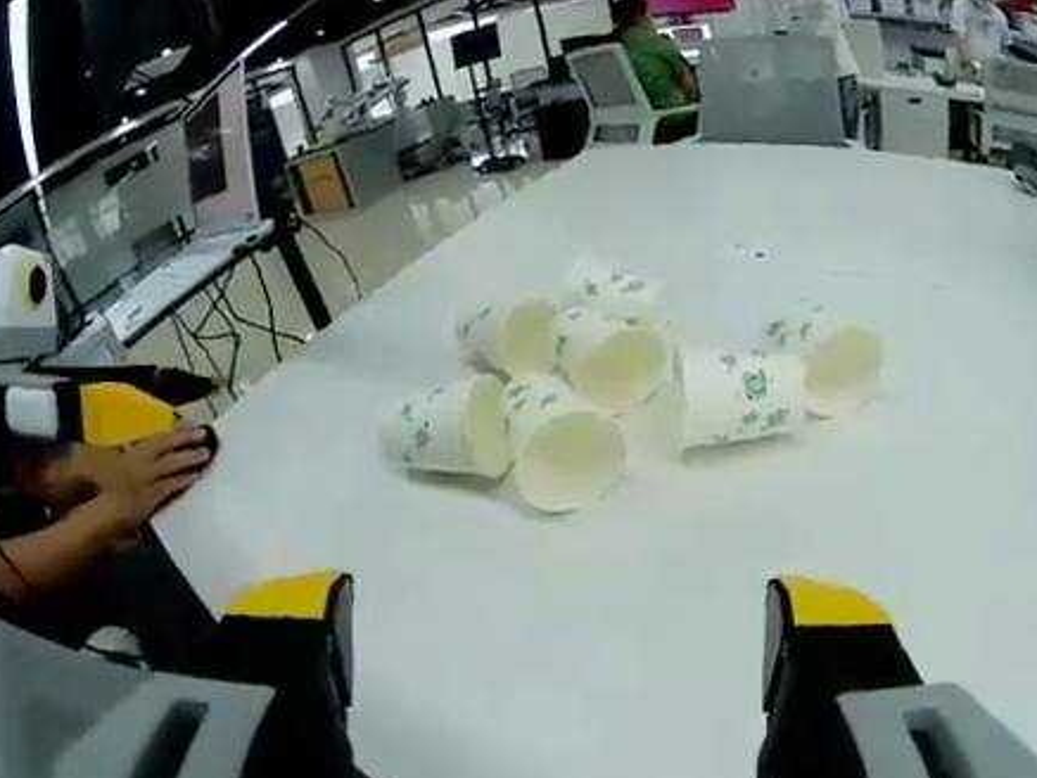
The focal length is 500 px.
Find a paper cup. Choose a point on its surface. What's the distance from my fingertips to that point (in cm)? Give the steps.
Where the fingertips would meet: at (597, 544), depth ≈ 12.8 cm
Paper cup: at (565, 444), depth ≈ 29.3 cm
Ahead = object depth − fingertip depth = 29.3 − 12.8 = 16.5 cm
Right of the fingertips ≈ -0.5 cm
Down from the fingertips ≈ 0.6 cm
Total distance = √(ahead² + right² + down²) = √(16.5² + (-0.5)² + 0.6²) = 16.5 cm
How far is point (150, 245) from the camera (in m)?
4.227
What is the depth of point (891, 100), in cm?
193.2
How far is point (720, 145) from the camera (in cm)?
105.2
